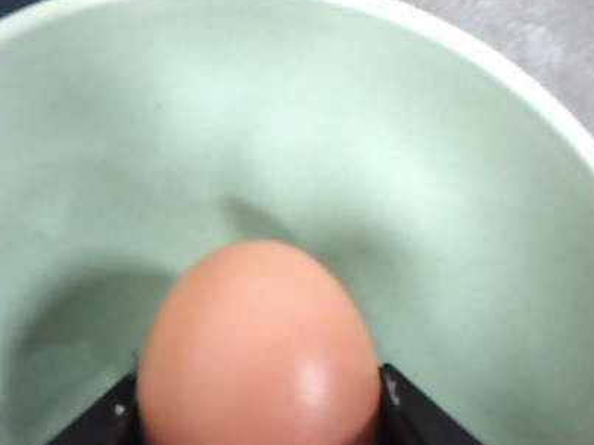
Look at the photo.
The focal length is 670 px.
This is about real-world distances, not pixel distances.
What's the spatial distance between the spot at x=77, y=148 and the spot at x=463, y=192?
3 inches
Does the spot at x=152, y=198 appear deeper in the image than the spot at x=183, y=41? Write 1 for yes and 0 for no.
1
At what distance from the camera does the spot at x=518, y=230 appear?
5 inches
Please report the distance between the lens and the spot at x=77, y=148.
5 inches
